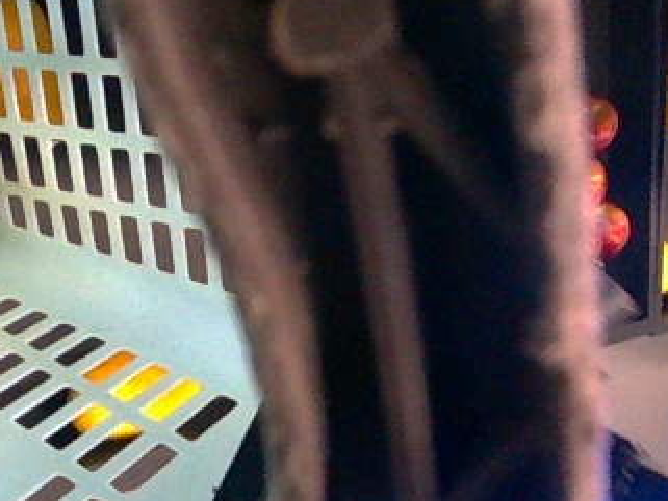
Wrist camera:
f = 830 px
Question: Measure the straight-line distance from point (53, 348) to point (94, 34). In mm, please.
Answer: About 113 mm.

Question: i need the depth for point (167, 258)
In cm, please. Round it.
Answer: It's 30 cm away.

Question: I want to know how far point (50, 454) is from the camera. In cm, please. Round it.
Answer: Roughly 24 cm from the viewpoint.

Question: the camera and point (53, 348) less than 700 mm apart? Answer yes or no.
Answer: yes

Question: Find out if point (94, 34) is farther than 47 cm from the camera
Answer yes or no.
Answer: no

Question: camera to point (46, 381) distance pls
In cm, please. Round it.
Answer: Depth: 27 cm.

